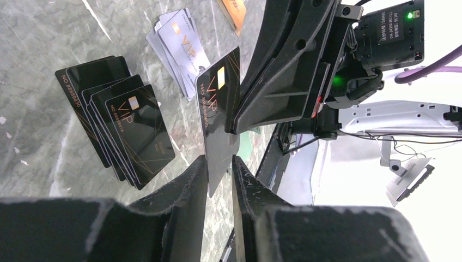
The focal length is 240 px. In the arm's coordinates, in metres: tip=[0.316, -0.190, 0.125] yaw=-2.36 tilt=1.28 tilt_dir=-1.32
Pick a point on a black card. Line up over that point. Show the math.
Black card: at (138, 125)
Where the gripper would land: (116, 156)
Error right in the picture ≈ 0.020 m
Error up in the picture ≈ 0.030 m
Picture right, in the arm's axes = (cos(yaw), sin(yaw)) = (cos(-2.36), sin(-2.36)) = (-0.710, -0.704)
Picture up, in the arm's axes = (-sin(yaw), cos(yaw)) = (0.704, -0.710)
Move = error right × picture right + error up × picture up = 0.020 × (-0.710, -0.704) + 0.030 × (0.704, -0.710) = (0.007, -0.035) m
New position = tip + move = (0.316, -0.190) + (0.007, -0.035) = (0.323, -0.225) m
Distance to move = √(0.007² + (-0.035)²) = 0.036 m
Lined up to begin with (within 0.02 m)? 0.036 ≥ 0.02, so no
